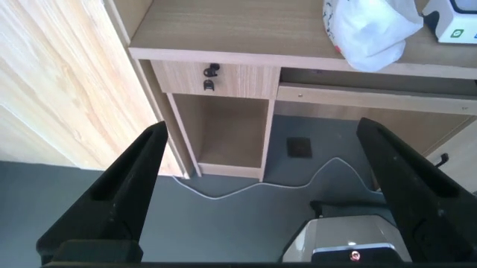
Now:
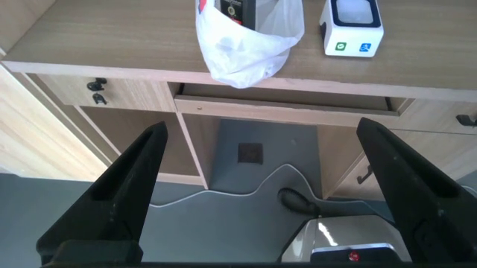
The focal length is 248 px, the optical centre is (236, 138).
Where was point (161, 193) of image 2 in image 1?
[218, 186]
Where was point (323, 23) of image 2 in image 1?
[433, 12]
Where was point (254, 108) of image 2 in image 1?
[355, 95]
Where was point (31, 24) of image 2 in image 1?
[144, 14]
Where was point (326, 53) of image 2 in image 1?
[440, 40]
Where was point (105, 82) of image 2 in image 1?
[218, 68]
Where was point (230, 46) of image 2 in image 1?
[376, 30]
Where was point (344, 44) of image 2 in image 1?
[461, 31]
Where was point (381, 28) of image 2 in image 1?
out of view
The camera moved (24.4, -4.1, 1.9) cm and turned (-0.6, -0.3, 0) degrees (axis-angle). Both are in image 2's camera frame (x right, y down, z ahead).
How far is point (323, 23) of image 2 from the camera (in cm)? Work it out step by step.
Same point in image 1: (433, 12)
Lens distortion: small
With the camera's turn undone = (433, 12) rotated by (0.6, 0.3, 0) degrees = (436, 8)
Disparity in x = 436 − 323 = 113 px
Pixels from centre = 436 − 236 = 200 px
Depth = (focal length × move right − pixels from centre × move ahead) / disparity = (248 × 24.4 − 200 × 1.9) / 113 = (6051.2 − 380) / 113 = 5671.2 / 113 = 50.2 cm
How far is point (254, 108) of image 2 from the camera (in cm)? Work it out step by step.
Same point in image 1: (355, 95)
Lens distortion: small
With the camera's turn undone = (355, 95) rotated by (0.6, 0.3, 0) degrees = (357, 92)
Disparity in x = 357 − 254 = 103 px
Pixels from centre = 357 − 236 = 121 px
Depth = (focal length × move right − pixels from centre × move ahead) / disparity = (248 × 24.4 − 121 × 1.9) / 103 = (6051.2 − 229.9) / 103 = 5821.3 / 103 = 56.5 cm
